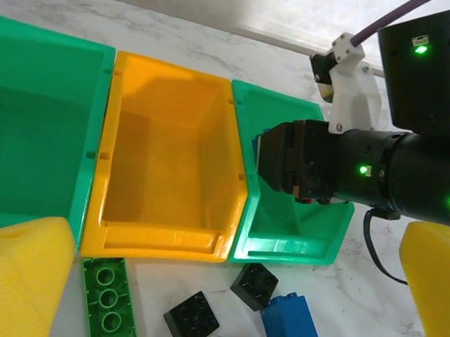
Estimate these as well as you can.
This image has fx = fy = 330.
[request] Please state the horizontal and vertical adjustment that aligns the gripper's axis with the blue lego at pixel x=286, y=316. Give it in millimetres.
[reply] right 42, down 201
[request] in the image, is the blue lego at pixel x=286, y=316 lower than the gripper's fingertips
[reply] yes
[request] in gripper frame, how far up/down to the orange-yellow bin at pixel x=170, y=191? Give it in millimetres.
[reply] down 142
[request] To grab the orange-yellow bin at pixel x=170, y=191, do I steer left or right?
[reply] left
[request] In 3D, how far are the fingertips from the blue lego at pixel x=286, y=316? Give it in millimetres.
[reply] 228
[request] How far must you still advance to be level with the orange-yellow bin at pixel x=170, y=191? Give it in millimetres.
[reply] 193
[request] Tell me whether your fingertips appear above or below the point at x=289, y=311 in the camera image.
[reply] above
